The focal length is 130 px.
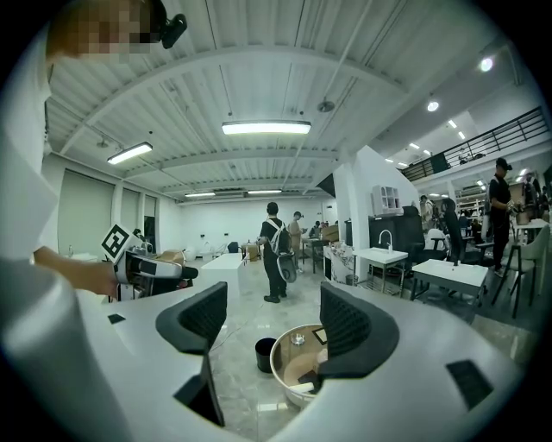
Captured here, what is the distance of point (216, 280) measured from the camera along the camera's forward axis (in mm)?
2214

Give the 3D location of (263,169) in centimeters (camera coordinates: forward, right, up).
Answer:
(369.2, -26.2, 148.3)

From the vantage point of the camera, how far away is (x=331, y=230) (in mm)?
3607

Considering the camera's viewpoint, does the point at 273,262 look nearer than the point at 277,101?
No

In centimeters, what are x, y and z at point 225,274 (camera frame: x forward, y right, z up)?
(222.6, -86.3, -100.3)

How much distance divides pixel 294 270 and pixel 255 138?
8.248ft

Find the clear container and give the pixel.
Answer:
(297, 339)

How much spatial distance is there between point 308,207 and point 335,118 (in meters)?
3.742

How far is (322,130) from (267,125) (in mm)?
1179

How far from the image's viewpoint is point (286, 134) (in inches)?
84.91

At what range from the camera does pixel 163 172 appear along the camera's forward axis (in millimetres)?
2651

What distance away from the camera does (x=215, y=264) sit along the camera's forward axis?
2515mm

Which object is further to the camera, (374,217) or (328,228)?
(328,228)

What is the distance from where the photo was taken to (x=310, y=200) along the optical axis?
17.235 feet

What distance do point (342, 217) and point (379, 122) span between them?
2.285 m

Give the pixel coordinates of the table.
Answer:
(285, 380)

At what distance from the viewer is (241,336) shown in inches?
48.24

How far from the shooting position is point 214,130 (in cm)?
187.1

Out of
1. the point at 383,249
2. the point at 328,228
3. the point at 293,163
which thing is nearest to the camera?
the point at 383,249
